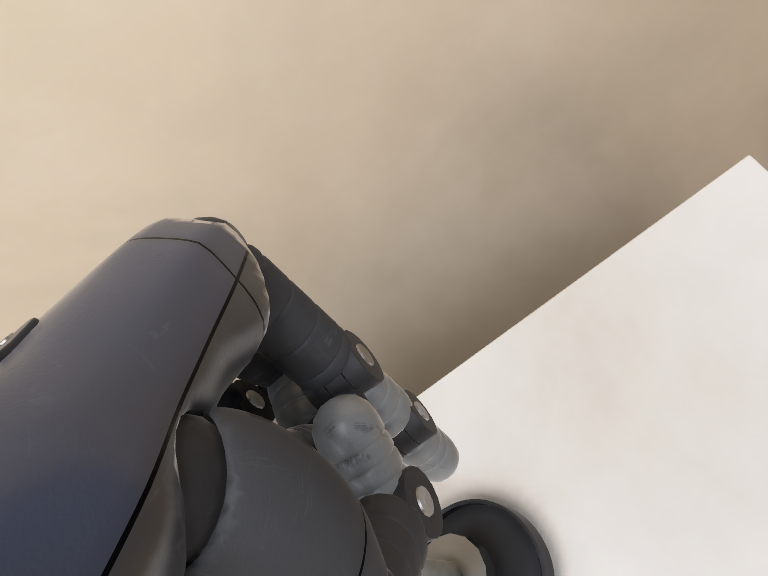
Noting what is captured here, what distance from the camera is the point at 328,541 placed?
102mm

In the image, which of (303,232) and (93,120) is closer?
(93,120)

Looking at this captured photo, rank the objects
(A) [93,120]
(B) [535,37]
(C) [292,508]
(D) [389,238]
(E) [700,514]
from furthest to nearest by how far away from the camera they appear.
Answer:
(D) [389,238]
(B) [535,37]
(A) [93,120]
(E) [700,514]
(C) [292,508]

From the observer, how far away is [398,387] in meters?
0.177

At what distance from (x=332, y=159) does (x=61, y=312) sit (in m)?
0.618

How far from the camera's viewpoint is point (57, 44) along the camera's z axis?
53.2 cm

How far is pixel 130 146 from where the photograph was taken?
24.34 inches

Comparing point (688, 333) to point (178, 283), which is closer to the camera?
point (178, 283)

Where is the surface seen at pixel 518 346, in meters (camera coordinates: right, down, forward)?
(0.109, 0.048, 0.552)

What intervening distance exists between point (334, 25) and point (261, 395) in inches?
19.05

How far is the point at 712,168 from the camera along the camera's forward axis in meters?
0.943

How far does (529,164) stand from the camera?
0.813m

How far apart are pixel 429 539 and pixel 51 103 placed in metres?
0.547

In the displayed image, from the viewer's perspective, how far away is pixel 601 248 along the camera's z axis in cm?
99.7

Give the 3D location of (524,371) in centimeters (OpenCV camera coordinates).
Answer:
(11.2, 6.6, 54.1)

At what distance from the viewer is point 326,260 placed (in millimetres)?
818

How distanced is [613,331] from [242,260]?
427 millimetres

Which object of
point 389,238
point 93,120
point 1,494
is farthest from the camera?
point 389,238

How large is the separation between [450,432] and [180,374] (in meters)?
0.481

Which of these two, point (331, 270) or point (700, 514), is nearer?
point (700, 514)

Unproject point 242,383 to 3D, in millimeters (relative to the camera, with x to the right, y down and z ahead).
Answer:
(-39, 26, 188)

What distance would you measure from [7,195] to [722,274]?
59.8 centimetres

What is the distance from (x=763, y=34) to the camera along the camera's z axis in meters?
0.784
